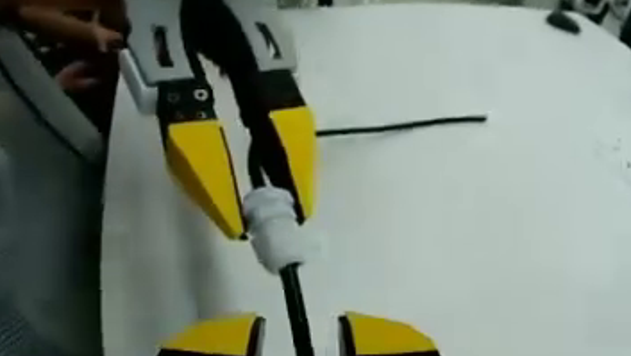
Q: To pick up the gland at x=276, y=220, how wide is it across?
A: approximately 2.0 cm
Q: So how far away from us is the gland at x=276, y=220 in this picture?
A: approximately 13.8 cm
